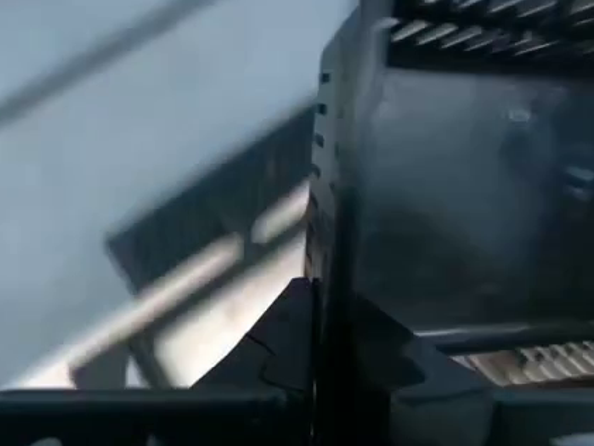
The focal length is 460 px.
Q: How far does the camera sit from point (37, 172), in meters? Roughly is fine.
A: Depth: 1.57m.
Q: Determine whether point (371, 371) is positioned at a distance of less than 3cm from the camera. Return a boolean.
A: False
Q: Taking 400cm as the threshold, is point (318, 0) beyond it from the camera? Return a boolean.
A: False
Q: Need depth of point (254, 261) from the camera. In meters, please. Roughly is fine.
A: About 0.47m.
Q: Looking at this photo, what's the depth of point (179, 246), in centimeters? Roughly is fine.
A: Depth: 103cm.
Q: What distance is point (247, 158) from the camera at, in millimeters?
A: Estimated at 1008mm.
